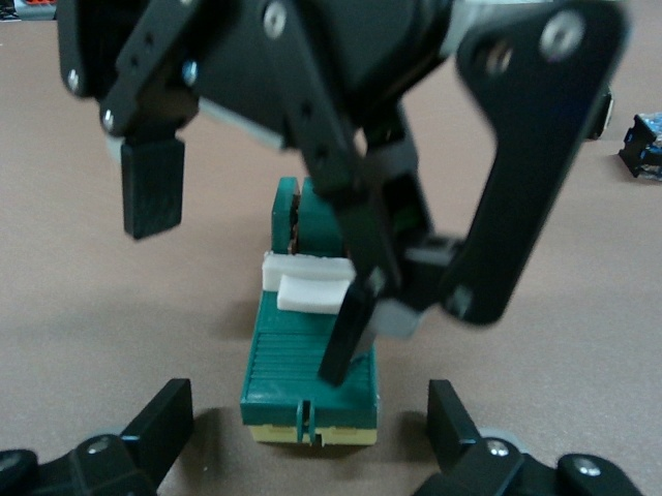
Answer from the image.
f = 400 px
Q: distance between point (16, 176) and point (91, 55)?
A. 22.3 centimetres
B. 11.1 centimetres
A
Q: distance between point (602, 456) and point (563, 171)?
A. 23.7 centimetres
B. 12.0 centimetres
B
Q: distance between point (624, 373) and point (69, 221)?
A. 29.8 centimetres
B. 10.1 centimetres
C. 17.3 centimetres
A
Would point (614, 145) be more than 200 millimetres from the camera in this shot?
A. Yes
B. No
A
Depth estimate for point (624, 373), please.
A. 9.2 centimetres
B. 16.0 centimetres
B
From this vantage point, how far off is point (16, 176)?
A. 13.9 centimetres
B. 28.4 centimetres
B
